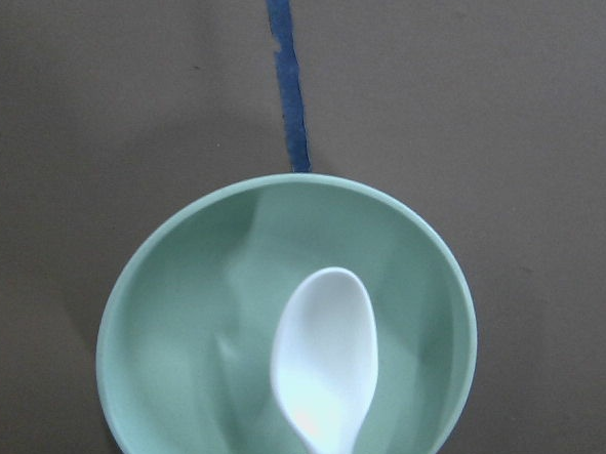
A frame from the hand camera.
**Estimate the camera's range to the oval scoop @ column 325, row 374.**
It's roughly 152 millimetres from the lens.

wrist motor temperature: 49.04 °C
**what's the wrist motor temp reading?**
The wrist motor is at 49.04 °C.

**Checking: how far is pixel column 89, row 77 from my camera right now?**
I'd estimate 191 millimetres.

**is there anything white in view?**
Yes, there's a white spoon-shaped utensil.

**The oval scoop @ column 325, row 374 and pixel column 378, row 17: distance?**
I get 148 millimetres.

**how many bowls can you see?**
Just one

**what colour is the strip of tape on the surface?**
Blue

